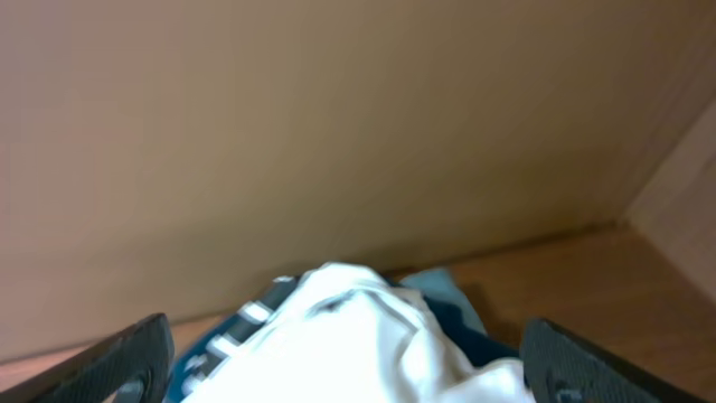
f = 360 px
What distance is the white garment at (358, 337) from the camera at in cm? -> 19.1 cm
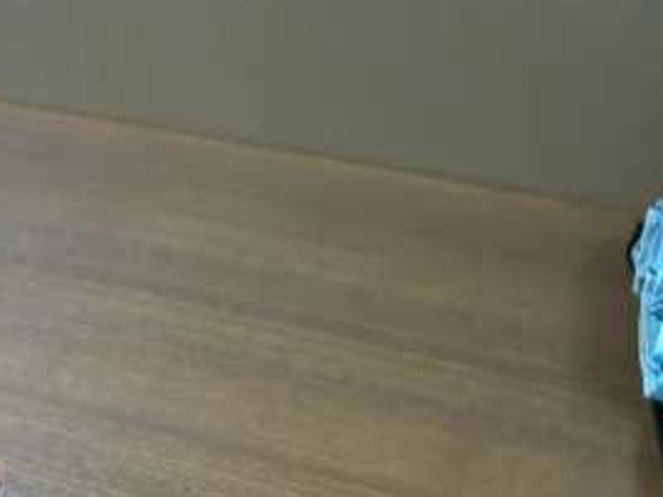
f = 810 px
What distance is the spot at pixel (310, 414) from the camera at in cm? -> 39.2 cm
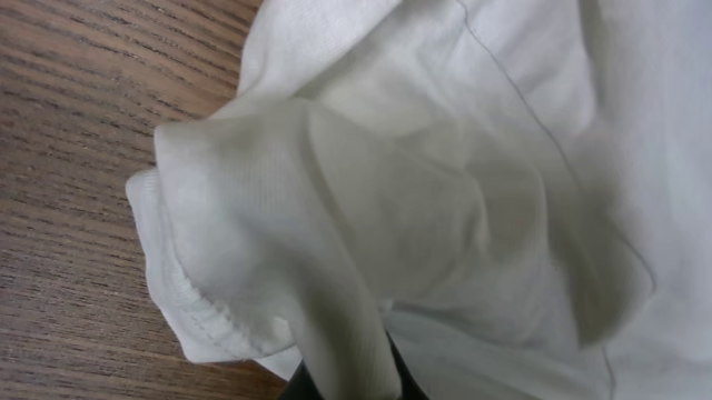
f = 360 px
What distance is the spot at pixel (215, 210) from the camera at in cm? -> 8.3 cm
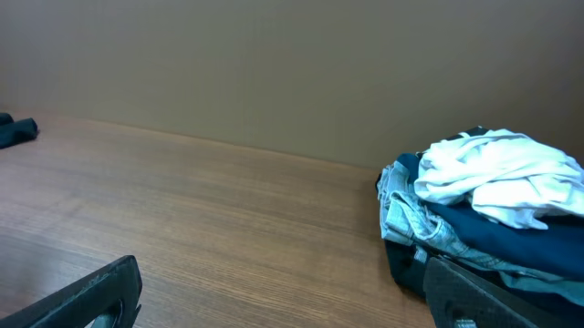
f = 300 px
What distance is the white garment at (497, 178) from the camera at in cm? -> 34.0 cm
